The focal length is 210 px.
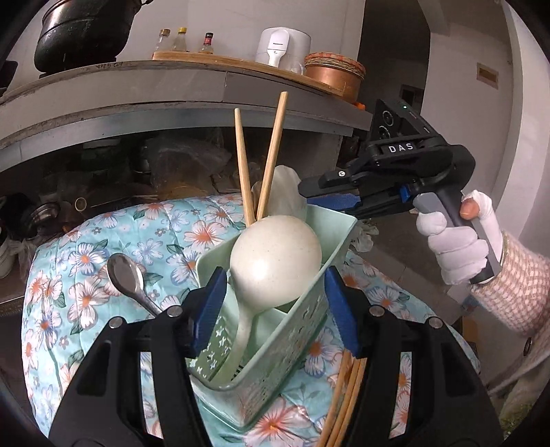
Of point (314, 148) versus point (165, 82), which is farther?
point (314, 148)

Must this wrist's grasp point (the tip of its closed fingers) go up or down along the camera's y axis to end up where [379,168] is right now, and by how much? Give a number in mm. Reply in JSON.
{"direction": "up", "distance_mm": 73}

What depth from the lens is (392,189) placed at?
195 mm

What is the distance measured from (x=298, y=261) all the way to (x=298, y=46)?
86.6 cm

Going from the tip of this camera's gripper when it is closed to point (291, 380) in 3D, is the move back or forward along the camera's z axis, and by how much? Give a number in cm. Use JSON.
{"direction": "forward", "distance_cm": 3.5}

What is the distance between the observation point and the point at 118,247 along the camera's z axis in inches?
9.72

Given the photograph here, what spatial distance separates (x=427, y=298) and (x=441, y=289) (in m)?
0.23

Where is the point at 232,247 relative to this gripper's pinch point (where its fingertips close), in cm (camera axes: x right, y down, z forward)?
(-3.1, -1.4, 1.8)

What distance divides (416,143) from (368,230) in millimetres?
1498

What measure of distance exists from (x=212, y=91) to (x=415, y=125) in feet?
0.97

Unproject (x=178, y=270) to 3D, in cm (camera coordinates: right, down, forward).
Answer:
(-13.1, 7.0, 25.7)

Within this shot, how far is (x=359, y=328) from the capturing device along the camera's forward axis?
0.07m

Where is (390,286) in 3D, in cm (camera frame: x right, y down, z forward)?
(18.9, 11.2, 30.1)

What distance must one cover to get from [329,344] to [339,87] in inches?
25.66

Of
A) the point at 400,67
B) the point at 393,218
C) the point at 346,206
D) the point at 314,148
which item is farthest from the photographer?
the point at 400,67

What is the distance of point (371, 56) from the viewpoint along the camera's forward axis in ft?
11.25

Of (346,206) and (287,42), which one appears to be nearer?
(346,206)

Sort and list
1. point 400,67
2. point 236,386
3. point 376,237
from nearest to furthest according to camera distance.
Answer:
point 236,386 → point 376,237 → point 400,67

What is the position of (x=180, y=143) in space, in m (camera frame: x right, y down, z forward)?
(-0.219, -0.172, 0.431)

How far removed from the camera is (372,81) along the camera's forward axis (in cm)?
372.1

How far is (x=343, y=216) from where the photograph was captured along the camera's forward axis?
0.19 metres

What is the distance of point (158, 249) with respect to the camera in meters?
0.27

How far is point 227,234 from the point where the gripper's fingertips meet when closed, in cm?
21.2

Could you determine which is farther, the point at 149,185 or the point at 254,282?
the point at 149,185

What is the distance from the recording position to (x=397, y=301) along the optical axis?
0.895 feet

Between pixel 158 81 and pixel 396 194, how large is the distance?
13.53 inches

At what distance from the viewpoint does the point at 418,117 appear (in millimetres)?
161
